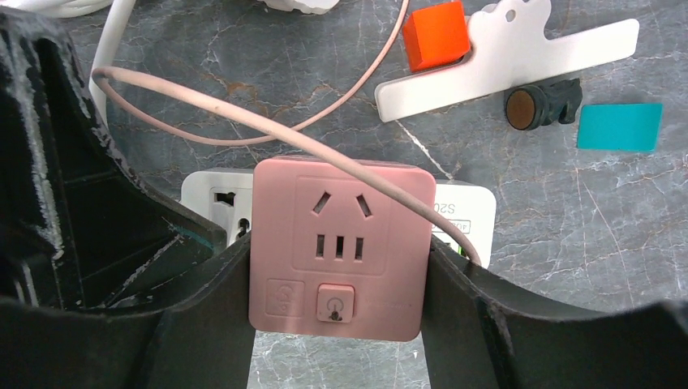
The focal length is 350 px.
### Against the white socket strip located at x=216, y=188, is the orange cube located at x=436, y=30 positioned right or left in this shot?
right

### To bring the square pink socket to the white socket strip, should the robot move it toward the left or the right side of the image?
left

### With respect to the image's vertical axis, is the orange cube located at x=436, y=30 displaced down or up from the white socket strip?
up

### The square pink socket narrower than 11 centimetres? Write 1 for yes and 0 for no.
1

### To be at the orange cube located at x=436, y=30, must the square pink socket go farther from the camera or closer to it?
farther

